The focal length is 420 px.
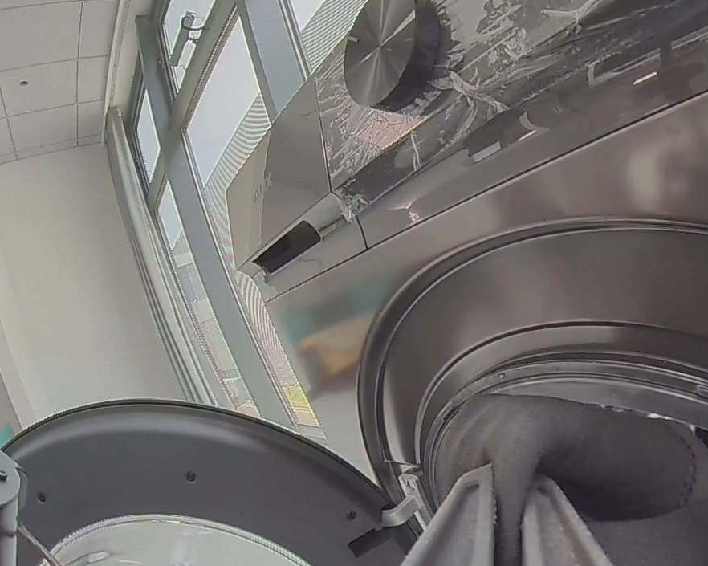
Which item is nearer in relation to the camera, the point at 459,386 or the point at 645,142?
the point at 645,142

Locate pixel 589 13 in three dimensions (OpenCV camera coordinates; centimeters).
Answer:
(7.1, -9.0, 10.5)

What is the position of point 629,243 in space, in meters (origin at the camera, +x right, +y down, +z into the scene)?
(0.100, -0.014, 0.130)

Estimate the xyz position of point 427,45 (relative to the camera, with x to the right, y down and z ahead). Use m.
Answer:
(0.027, -0.103, 0.163)

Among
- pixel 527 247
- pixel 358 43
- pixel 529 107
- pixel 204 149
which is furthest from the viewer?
pixel 204 149

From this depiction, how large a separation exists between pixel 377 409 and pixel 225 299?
2.38 m

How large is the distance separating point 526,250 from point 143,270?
376.7 centimetres

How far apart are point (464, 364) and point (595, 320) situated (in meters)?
0.09

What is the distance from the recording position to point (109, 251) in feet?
11.37

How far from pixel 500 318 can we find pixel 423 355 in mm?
72

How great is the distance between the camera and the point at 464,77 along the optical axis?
0.505 feet

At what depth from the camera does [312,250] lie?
1.006ft

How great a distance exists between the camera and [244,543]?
309 mm

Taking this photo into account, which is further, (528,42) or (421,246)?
(421,246)

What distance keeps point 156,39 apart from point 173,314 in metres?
2.03

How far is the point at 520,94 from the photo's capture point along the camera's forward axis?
5.43 inches

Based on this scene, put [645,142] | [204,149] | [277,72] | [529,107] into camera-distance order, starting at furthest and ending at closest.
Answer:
[204,149] > [277,72] > [529,107] > [645,142]

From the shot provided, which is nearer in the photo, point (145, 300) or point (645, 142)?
point (645, 142)

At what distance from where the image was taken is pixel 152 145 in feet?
10.67

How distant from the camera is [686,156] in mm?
102

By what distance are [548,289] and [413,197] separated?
3.20 inches

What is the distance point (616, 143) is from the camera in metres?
0.12

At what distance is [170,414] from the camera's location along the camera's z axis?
0.32 m
